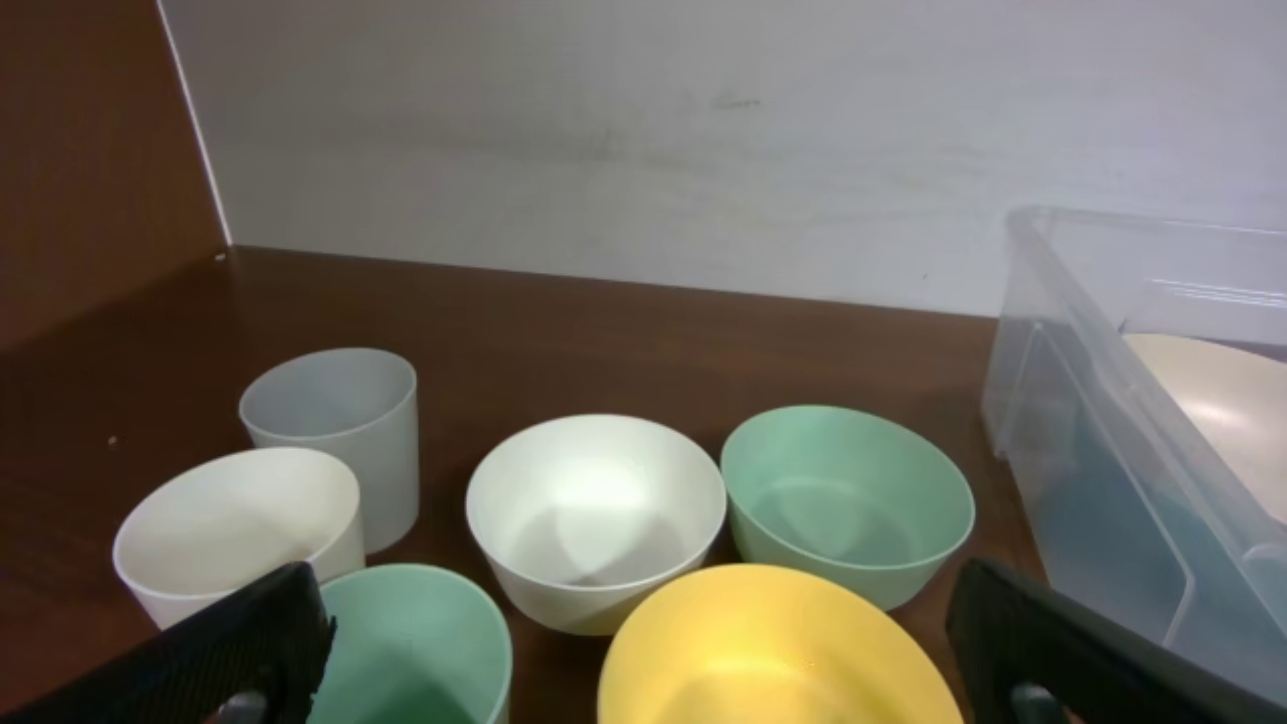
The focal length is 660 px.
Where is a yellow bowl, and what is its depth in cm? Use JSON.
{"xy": [753, 644], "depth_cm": 26.6}
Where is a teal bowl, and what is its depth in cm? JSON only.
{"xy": [851, 499], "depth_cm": 36.6}
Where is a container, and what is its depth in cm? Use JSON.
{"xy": [596, 503], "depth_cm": 35.3}
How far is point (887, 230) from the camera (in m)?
0.576
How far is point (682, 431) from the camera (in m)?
0.428
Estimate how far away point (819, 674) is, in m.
0.258
